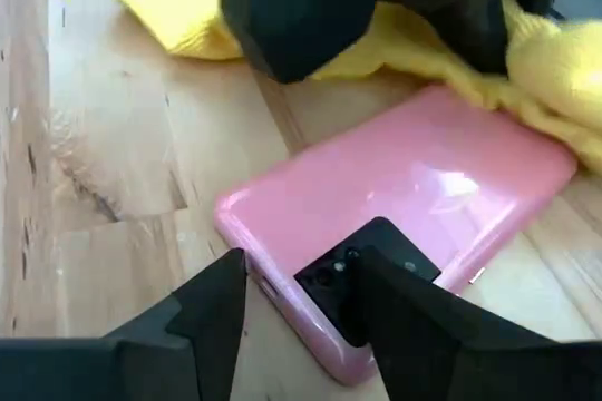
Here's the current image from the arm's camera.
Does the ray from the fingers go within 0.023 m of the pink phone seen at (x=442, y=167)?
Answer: no
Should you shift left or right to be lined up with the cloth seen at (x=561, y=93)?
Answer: right
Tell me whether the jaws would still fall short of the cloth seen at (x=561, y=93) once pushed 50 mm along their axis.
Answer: no
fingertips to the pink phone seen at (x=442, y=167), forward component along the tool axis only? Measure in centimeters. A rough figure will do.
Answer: 3 cm
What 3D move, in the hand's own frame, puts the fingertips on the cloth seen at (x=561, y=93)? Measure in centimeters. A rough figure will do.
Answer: right: 9 cm; up: 5 cm; forward: 3 cm
